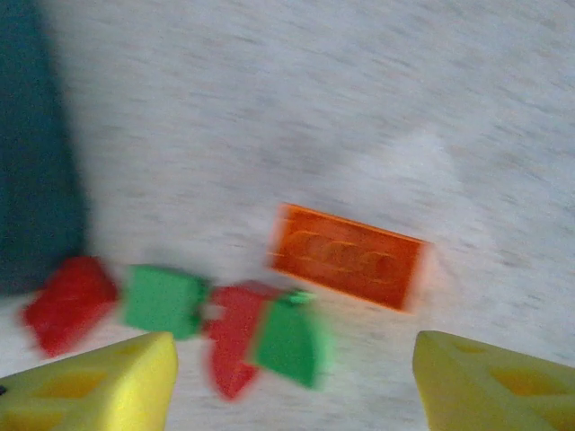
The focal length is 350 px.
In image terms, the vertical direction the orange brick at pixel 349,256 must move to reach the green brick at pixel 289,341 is down.
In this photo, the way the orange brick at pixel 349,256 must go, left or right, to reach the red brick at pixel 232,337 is left.
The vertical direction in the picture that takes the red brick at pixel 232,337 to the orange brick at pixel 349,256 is up.
